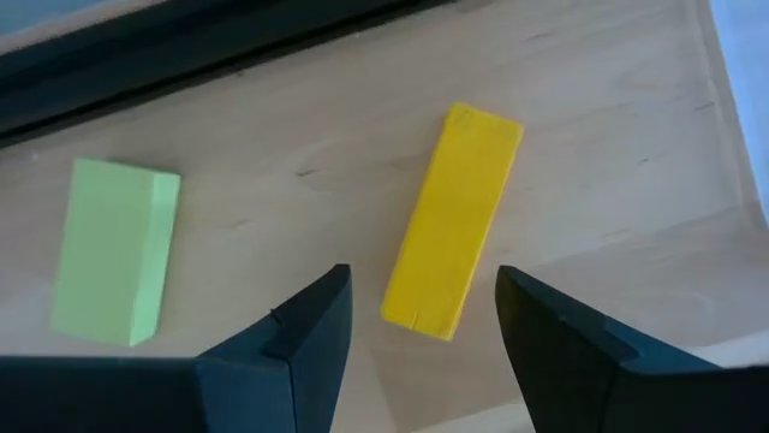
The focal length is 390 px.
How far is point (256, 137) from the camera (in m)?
0.137
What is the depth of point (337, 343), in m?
0.088
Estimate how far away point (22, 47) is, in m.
0.118
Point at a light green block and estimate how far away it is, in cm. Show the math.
Pixel: (114, 249)
Opposite edges: (101, 342), (128, 165)
Apparent size = √((128 - 101)² + (342 - 165)²) = 179 px
Physical size ≈ 6.1 cm
Distance = focal length · physical size / apparent size = 390 · 6.1 / 179 = 13.3 cm
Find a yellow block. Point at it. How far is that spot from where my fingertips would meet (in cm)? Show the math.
Where the fingertips would meet: at (424, 288), depth ≈ 11.0 cm
Yellow block: at (453, 217), depth ≈ 12.5 cm
Ahead = object depth - fingertip depth = 12.5 - 11.0 = 1.5 cm
Right of the fingertips ≈ 1.1 cm
Down from the fingertips ≈ -2.0 cm
Distance = √(ahead² + right² + down²) = √(1.5² + 1.1² + (-2.0)²) = 2.7 cm
